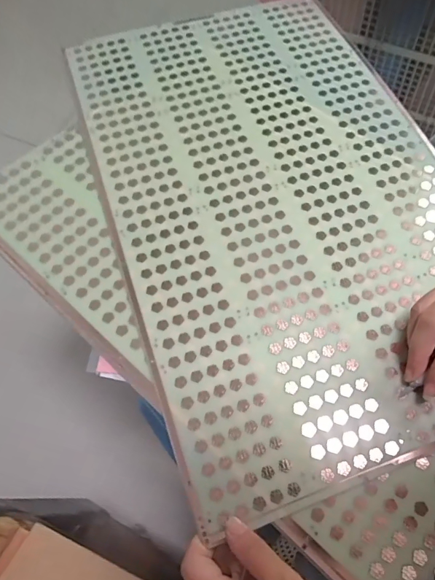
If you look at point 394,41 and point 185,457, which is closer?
point 185,457

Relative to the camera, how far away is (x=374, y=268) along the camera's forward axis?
360 millimetres

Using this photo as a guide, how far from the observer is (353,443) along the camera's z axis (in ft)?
0.95

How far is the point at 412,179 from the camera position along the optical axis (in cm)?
39.7

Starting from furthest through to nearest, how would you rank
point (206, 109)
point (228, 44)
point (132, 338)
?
1. point (228, 44)
2. point (206, 109)
3. point (132, 338)

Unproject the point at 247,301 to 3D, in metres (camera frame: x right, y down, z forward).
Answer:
(0.027, 0.012, 0.356)

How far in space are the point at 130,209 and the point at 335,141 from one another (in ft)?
0.71

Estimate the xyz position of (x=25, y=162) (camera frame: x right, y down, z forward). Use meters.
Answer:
(-0.187, -0.122, 0.463)

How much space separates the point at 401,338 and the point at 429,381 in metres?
0.05

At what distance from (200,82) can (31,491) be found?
1.995ft

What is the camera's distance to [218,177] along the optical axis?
42.5cm

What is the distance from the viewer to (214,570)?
251mm

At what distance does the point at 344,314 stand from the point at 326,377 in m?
0.06

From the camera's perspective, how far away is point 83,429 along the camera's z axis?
0.75 metres

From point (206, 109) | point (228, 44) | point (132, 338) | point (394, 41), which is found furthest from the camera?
point (394, 41)

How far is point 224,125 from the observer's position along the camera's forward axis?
46.1 cm

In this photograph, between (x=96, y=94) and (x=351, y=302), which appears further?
(x=96, y=94)

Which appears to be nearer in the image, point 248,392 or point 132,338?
point 248,392

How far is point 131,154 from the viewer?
1.488 ft

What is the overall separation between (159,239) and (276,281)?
0.380 feet

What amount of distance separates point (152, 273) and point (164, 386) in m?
0.10

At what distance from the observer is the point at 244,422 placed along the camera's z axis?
12.10 inches

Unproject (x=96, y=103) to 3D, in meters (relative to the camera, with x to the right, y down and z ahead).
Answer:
(-0.125, -0.196, 0.497)
